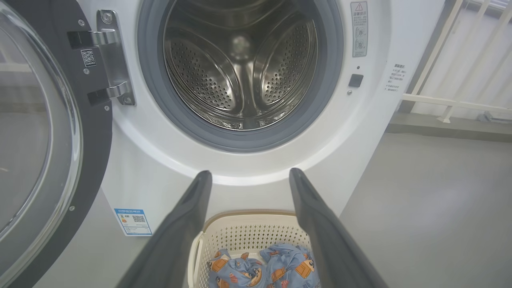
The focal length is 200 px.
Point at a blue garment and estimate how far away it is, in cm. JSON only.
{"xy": [239, 272], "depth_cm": 40.3}
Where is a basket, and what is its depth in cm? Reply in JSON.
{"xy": [244, 233], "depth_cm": 51.9}
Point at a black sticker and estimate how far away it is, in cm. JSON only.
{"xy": [89, 61], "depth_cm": 24.6}
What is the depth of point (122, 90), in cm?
30.8
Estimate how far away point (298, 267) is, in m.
0.421
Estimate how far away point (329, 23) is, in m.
0.301
